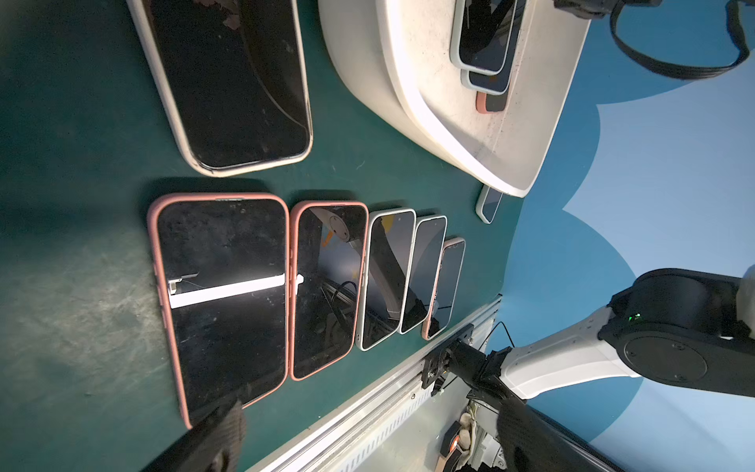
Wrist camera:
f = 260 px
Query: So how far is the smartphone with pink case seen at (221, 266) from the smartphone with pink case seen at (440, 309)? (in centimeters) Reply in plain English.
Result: It comes to 34.6 cm.
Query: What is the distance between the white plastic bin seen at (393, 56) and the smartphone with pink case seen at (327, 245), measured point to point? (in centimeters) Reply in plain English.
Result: The distance is about 13.1 cm.
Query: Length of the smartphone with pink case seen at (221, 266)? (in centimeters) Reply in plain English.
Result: It comes to about 14.9 cm.
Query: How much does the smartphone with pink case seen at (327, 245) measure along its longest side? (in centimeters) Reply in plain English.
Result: Somewhere around 15.0 cm.
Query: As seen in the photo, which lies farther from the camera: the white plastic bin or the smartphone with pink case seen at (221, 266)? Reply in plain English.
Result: That's the smartphone with pink case.
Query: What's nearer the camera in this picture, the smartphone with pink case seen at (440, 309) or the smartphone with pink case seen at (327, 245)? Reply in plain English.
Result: It's the smartphone with pink case seen at (327, 245).
